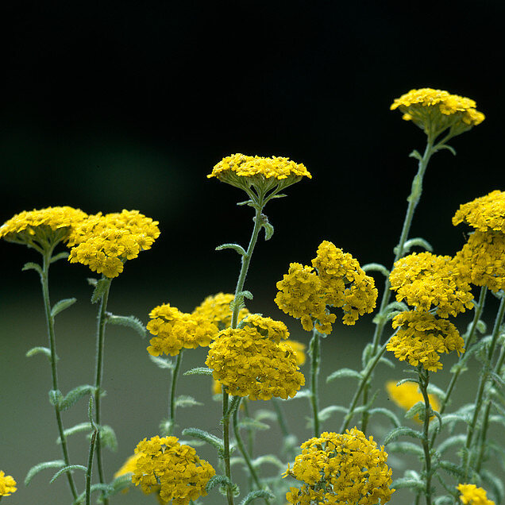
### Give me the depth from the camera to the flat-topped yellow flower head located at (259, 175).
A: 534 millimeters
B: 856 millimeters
A

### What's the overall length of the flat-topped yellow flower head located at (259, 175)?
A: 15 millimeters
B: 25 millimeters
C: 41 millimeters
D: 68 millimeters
C

